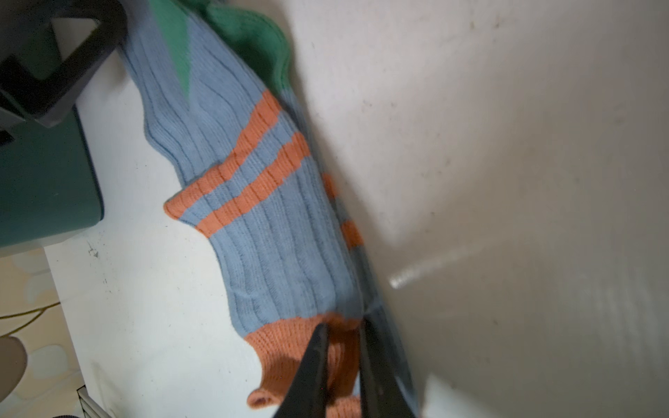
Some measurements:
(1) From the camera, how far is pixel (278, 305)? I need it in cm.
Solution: Estimated at 10.9 cm.
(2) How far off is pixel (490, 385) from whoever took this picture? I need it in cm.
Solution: Around 7.9 cm.
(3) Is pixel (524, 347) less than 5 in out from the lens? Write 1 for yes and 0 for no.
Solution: 1
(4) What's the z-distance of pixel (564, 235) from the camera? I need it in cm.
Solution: Somewhere near 6.2 cm.
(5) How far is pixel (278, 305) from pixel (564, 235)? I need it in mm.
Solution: About 107 mm.
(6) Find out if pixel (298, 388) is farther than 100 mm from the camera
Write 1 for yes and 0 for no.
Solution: 0
